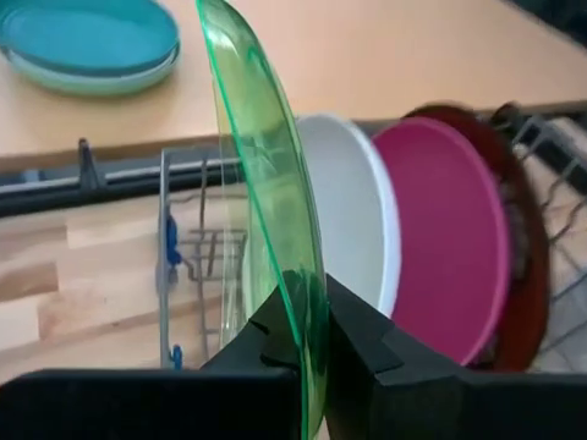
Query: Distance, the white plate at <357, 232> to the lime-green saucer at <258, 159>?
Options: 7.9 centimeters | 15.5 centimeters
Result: 15.5 centimeters
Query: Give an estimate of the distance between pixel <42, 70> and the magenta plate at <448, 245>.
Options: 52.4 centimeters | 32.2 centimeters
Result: 52.4 centimeters
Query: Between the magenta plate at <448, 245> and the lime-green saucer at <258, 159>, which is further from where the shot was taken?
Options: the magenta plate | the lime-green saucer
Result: the magenta plate
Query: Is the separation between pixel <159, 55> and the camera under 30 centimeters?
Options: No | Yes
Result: No
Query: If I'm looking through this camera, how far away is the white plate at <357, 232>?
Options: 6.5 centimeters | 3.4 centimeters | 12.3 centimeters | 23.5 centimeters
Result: 23.5 centimeters
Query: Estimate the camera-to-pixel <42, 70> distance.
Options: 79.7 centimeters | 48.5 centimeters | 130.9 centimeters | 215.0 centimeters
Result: 48.5 centimeters
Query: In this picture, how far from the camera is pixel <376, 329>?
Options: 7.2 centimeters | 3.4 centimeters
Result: 7.2 centimeters
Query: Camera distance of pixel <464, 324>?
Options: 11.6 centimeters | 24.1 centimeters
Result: 24.1 centimeters
